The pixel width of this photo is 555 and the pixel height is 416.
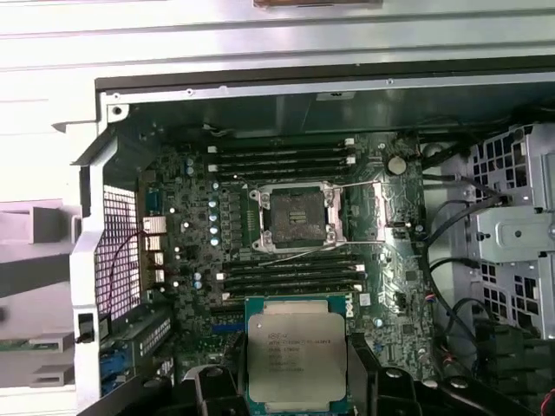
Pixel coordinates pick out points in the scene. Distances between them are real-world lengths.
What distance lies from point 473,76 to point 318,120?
0.14m

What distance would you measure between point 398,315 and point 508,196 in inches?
6.54

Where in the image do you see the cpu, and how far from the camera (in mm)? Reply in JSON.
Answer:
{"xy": [298, 351], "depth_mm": 149}

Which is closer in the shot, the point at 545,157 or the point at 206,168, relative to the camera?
the point at 545,157

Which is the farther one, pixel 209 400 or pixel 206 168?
pixel 206 168

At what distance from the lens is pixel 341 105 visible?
0.30 meters

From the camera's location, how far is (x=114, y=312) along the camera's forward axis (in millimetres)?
280

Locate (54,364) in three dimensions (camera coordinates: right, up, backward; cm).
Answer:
(-24.9, -17.2, -38.3)

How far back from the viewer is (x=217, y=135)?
36.4 cm

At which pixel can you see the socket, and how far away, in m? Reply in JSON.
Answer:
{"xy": [298, 216], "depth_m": 0.379}

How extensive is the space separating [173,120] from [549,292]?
0.37 meters

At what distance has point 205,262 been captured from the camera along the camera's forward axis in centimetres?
37.7

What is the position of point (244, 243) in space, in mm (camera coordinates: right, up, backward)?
(-35, -35, -378)

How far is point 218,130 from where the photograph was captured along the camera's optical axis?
1.160ft

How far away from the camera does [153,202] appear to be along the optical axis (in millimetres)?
368

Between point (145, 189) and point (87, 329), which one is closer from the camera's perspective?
point (87, 329)

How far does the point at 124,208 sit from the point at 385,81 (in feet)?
0.80

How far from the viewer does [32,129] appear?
402mm

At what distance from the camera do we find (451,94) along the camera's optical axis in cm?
25.8
